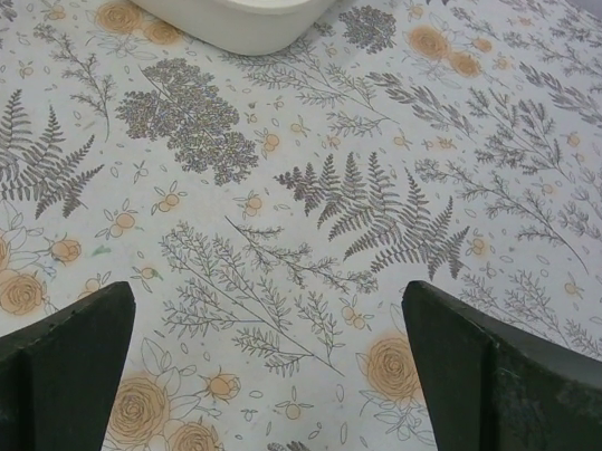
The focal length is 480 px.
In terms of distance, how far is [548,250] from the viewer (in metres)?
0.398

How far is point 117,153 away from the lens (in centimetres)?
35.7

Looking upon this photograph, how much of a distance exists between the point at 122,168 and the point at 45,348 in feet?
0.930

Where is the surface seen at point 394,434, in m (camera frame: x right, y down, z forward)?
(0.060, 0.135, 0.311)

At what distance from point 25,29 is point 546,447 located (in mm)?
457

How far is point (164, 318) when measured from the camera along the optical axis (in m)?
0.312

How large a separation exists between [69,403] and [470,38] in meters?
0.500

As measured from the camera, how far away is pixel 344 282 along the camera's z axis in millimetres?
350

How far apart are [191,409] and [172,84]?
255 mm

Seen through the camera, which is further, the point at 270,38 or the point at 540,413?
the point at 270,38

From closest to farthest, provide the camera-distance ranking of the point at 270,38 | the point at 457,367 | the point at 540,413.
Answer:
the point at 540,413
the point at 457,367
the point at 270,38

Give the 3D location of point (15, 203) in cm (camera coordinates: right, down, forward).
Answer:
(-20.0, -1.5, 32.4)

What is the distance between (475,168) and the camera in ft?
1.378

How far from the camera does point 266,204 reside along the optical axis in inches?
14.34

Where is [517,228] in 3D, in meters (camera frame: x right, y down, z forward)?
(0.175, 0.002, 0.402)

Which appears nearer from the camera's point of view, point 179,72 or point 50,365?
point 50,365

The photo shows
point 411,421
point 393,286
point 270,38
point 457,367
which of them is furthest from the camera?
point 270,38

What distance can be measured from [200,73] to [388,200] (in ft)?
0.621

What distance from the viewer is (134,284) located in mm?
318

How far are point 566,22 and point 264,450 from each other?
52.5 cm

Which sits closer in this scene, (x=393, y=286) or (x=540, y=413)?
(x=540, y=413)

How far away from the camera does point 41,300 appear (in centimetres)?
30.0

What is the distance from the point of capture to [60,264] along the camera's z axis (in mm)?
313
